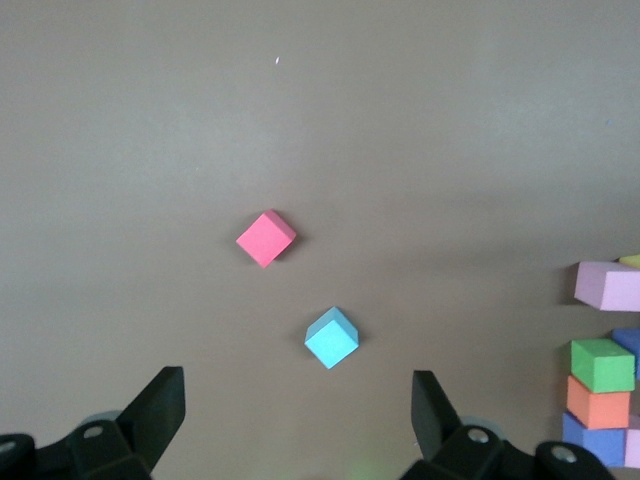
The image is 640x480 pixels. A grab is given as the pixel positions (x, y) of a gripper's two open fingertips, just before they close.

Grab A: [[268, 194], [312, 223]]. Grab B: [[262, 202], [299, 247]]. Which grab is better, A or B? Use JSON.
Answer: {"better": "B", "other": "misses"}

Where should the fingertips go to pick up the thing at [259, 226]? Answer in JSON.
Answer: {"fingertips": [[249, 215], [286, 258]]}

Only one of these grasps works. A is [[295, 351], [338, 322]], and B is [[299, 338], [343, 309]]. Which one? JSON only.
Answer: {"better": "B", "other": "finger_hits_object"}

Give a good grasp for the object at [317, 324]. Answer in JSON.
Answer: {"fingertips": [[313, 318], [359, 342]]}

